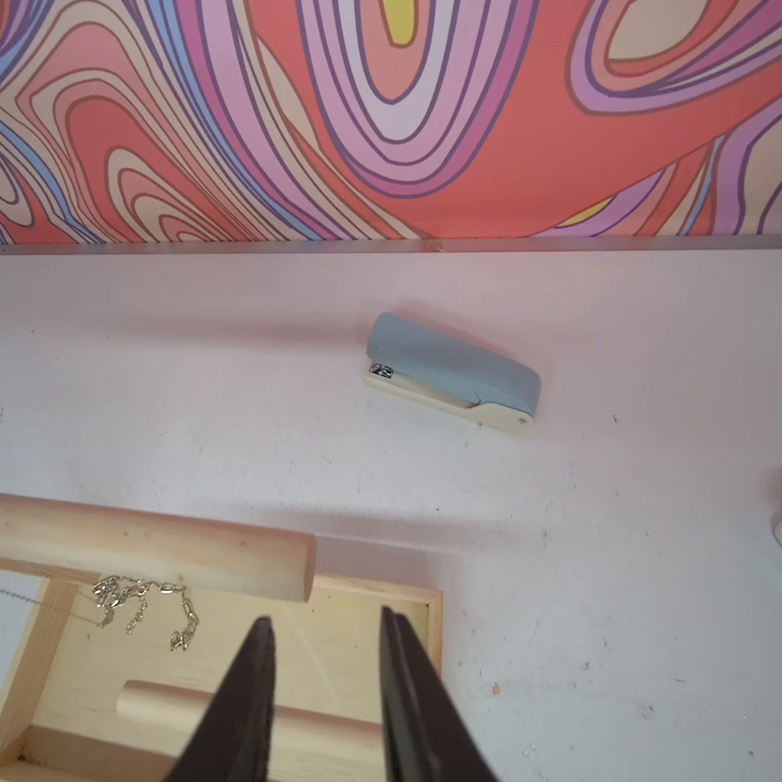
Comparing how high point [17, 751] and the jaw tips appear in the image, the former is lower.
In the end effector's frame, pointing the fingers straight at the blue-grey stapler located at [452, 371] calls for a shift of 9.4 centimeters to the right and 5.8 centimeters down.
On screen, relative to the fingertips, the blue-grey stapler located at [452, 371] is higher.
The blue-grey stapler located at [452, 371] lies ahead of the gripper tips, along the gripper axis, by 26.2 centimeters.
